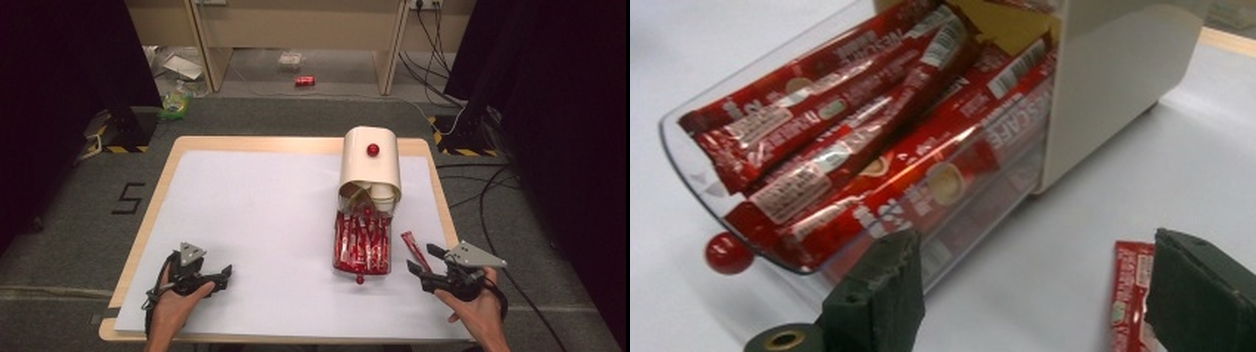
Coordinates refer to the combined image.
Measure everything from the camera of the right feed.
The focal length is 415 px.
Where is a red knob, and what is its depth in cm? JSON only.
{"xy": [728, 252], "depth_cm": 15.8}
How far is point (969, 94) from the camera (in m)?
0.173
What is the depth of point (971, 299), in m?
0.187
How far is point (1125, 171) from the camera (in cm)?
24.7
